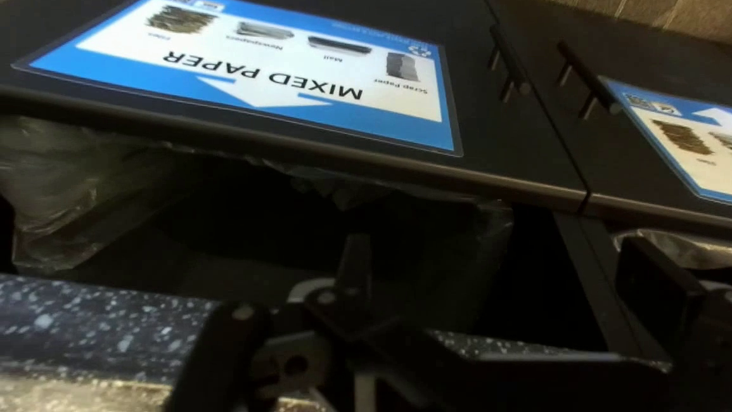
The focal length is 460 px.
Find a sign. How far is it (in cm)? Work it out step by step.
Position in the image: (195, 46)
Edge pixels: (93, 25), (452, 101)
Size in the image = √((452 − 93)² + (101 − 25)²) = 367 px
Physical size ≈ 28.3 cm
Depth = focal length × physical size ÷ size in the image = 460 × 28.3 ÷ 367 = 35.5 cm
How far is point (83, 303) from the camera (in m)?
0.158
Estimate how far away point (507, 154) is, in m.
0.343
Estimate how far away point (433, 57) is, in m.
0.468
